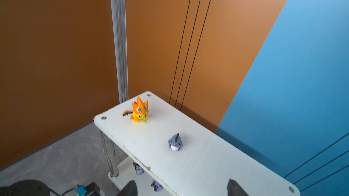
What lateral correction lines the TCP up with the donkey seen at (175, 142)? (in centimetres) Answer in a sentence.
Compared with the fingertips, the donkey seen at (175, 142) sits off to the side by 1.2 cm left.
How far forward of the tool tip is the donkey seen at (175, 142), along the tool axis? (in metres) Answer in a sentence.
Ignoring sideways offset, the donkey seen at (175, 142) is ahead of the fingertips along the gripper's axis by 0.168 m.
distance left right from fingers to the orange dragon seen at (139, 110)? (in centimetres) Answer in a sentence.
The horizontal offset in the image from the tool tip to the orange dragon seen at (139, 110) is 9.7 cm left.
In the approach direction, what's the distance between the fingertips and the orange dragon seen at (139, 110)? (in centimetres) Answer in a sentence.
The approach-axis offset between the TCP and the orange dragon seen at (139, 110) is 21.5 cm.
